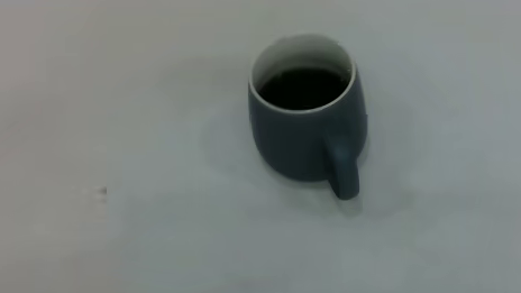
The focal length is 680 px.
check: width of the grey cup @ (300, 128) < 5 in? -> Yes.
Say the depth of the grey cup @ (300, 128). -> 50.2 cm.
